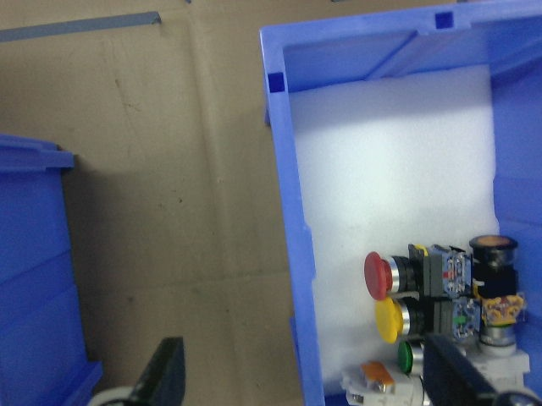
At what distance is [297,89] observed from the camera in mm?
316

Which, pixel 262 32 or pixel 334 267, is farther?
pixel 334 267

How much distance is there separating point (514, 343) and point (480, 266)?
69mm

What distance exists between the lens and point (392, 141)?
12.96 inches

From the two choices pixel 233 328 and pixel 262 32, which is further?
pixel 233 328

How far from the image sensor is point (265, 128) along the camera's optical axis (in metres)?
0.34

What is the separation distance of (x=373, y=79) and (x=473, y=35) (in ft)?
0.29

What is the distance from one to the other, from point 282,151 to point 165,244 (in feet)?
0.59

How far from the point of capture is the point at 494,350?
0.31 metres

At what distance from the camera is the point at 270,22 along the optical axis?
1.107ft

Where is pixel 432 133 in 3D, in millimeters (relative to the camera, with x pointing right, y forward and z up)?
(133, 329, 58)

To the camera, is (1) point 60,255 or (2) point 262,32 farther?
(1) point 60,255

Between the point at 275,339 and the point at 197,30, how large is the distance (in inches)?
11.21

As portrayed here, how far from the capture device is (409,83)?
1.069 feet

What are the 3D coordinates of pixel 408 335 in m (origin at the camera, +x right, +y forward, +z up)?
(0.105, 0.305, -0.104)

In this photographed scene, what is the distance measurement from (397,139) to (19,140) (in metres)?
0.29

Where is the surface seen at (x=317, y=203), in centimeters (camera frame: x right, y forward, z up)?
(3.6, 33.1, -0.1)

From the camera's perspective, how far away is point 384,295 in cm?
30.8

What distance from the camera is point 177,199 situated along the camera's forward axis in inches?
13.72

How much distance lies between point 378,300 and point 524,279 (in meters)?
0.11

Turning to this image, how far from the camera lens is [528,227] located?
29.7 centimetres
